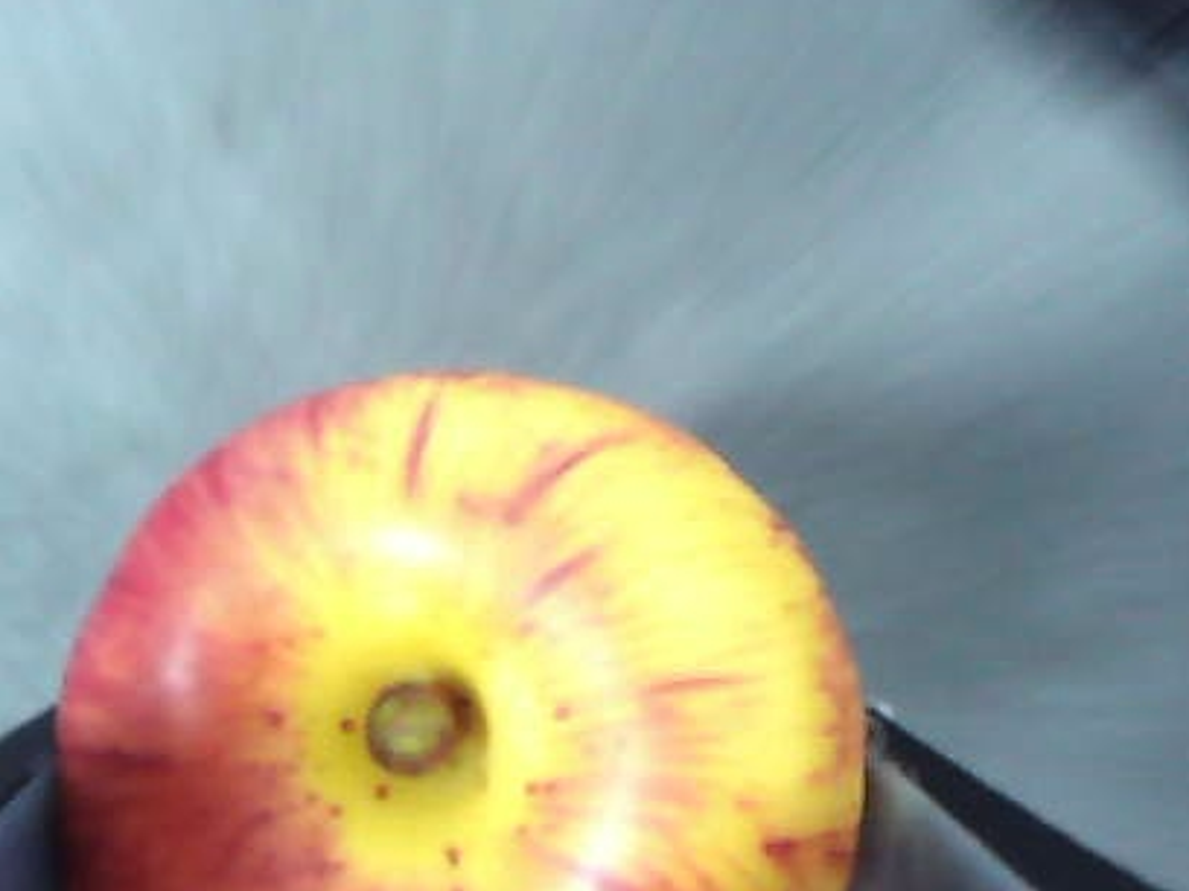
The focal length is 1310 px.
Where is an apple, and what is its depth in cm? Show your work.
Location: (458, 720)
Edge pixels: (62, 810), (860, 706)
Span in the image = √((860 − 62)² + (810 − 706)²) = 805 px
Physical span ≈ 6.2 cm
Distance from the camera = focal length × physical span / span in the image = 1310 × 6.2 / 805 = 10.1 cm
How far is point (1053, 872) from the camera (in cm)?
8.4
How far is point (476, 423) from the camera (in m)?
0.10
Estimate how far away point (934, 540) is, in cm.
21.4
